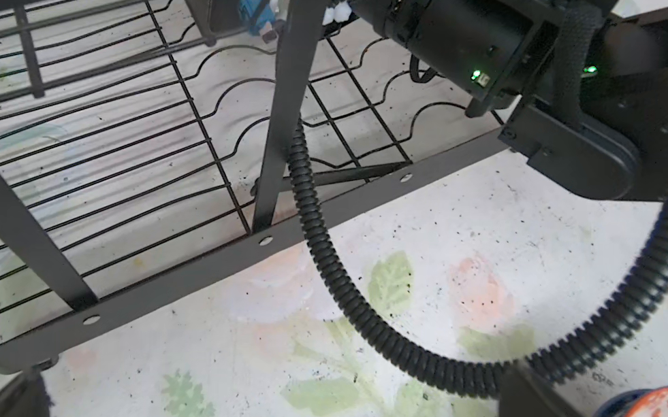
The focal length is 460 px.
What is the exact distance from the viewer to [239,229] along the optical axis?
31.2cm

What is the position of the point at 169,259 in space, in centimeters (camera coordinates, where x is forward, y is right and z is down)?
(29.5, -10.8, 3.0)

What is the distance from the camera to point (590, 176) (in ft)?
0.742

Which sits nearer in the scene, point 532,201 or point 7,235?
point 7,235

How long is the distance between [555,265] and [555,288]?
0.053ft

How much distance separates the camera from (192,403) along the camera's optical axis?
272mm

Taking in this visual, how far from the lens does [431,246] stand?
13.55 inches

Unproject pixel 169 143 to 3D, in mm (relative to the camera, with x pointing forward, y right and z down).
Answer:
(322, -122, -46)

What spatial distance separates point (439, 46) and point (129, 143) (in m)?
0.222

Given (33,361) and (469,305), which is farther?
(469,305)

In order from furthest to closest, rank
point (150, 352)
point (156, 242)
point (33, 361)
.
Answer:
1. point (156, 242)
2. point (150, 352)
3. point (33, 361)

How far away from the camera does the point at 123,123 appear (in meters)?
0.320

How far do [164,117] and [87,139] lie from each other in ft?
0.186

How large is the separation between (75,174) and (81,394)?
5.18 inches

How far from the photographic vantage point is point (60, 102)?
12.23 inches

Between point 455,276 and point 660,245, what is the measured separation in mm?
188

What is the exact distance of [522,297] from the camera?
34.5 cm

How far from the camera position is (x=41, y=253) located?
15.7cm

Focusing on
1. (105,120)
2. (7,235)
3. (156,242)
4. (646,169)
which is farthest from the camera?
(105,120)

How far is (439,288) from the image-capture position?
33.3 cm

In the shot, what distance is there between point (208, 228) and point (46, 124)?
0.142m

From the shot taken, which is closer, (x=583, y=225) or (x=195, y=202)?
(x=195, y=202)

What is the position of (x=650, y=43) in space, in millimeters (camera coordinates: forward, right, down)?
(205, 133, -67)
